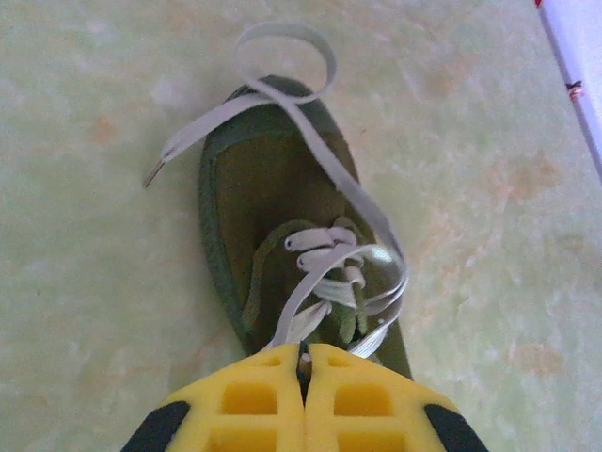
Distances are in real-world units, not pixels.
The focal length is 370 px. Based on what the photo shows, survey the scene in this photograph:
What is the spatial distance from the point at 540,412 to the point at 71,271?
0.390 meters

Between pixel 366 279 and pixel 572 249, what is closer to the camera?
pixel 366 279

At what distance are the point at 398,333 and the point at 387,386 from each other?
0.144 metres

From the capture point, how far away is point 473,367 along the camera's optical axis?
0.297 m

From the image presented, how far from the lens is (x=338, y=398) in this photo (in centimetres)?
7.0

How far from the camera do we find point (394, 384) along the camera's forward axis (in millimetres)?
69

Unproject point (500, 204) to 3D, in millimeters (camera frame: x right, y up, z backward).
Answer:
(207, 22, -381)

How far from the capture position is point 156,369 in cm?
17.4

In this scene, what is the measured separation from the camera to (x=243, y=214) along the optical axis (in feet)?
0.591

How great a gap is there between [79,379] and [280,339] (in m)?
0.091

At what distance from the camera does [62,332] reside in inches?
6.23

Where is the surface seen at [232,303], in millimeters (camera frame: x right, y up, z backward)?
(-31, -36, -170)

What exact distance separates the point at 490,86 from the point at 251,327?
421mm

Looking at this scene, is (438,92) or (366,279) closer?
(366,279)

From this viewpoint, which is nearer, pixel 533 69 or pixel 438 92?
pixel 438 92

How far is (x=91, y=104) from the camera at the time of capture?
18.7 centimetres

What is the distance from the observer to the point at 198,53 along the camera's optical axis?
0.229 metres
